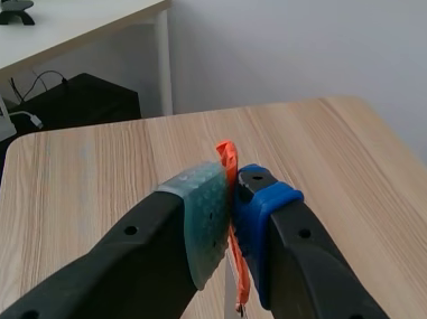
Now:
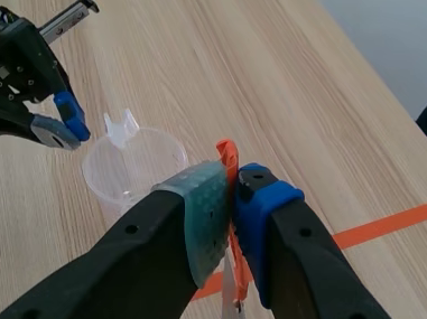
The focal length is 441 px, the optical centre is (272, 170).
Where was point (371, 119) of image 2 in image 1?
out of view
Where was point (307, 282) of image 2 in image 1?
on the gripper
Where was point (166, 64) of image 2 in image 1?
hidden
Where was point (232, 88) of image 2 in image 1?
hidden
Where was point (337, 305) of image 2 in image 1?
on the gripper
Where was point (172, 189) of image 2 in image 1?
on the gripper
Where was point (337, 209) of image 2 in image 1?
out of view
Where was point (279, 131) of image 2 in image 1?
out of view
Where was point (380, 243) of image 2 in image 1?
out of view
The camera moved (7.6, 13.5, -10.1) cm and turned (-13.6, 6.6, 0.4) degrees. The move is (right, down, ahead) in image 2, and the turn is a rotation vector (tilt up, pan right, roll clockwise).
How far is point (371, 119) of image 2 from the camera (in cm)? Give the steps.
In image 1: out of view, so can't triangulate
Estimated depth ≈ 62.0 cm
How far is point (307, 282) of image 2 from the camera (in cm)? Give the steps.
In image 1: it moves with the camera, so can't triangulate
Estimated depth ≈ 7.5 cm
